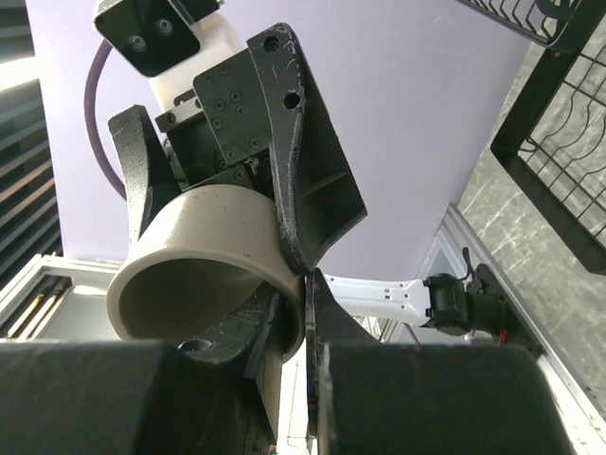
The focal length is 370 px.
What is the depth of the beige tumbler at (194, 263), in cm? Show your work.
True size ≈ 5.6 cm
Edges: (128, 255), (301, 278)
Size in the image = √((301 - 128)² + (278 - 255)²) = 175 px
Depth = focal length × true size / size in the image = 370 × 5.6 / 175 = 11.8 cm
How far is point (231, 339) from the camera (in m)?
0.07
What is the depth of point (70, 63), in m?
0.66
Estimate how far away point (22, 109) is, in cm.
243.4
